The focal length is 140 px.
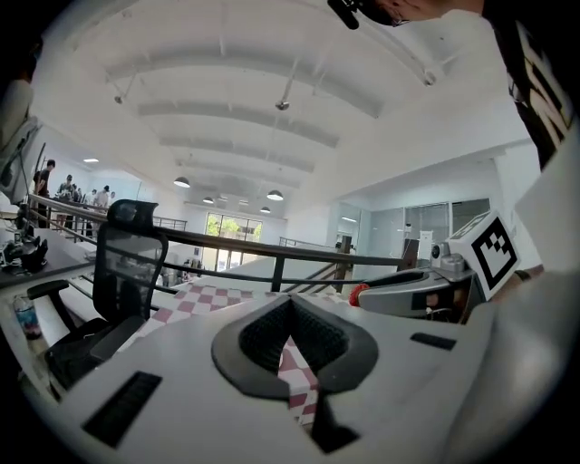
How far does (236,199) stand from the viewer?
6023mm

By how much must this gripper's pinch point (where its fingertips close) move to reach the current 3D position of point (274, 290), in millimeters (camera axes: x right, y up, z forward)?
(-116, -358, 775)

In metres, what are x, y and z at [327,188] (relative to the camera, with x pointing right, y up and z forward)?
(1.065, 1.198, 3.702)

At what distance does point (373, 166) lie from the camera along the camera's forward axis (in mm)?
2137

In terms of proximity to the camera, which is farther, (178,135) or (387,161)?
(178,135)

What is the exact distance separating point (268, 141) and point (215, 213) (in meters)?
4.041

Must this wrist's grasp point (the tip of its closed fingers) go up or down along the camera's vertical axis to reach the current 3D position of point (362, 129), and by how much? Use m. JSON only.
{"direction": "up", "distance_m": 2.298}

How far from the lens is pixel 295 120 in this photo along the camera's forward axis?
2816 mm

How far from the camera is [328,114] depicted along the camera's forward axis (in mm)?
2435

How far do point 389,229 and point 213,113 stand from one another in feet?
18.951

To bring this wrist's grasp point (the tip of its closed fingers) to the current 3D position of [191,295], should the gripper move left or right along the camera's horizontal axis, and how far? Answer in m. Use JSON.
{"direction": "left", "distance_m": 0.475}

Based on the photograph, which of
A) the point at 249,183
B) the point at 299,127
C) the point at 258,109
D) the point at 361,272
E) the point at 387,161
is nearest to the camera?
the point at 387,161

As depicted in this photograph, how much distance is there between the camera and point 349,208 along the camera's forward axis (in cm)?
436.0

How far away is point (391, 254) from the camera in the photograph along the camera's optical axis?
11.246ft

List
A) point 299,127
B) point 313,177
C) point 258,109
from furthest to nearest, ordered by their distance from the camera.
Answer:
point 313,177 > point 299,127 > point 258,109

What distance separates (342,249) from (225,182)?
5652 mm

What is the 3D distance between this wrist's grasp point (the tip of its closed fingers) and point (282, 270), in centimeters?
82.4

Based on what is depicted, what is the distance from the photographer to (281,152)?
4136mm

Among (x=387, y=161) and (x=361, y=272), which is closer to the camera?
(x=387, y=161)

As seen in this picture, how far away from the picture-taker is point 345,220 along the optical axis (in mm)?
4522

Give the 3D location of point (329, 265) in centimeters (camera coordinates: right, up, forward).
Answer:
(80.1, -70.8, 267.0)

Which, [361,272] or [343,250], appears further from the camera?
[361,272]

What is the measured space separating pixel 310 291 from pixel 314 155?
393.2 centimetres

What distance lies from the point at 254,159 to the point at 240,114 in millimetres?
1870

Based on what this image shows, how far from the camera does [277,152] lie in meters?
4.159

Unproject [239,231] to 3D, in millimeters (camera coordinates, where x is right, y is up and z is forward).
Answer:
(-2334, -59, 6138)

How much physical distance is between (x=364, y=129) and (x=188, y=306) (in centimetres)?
375.9
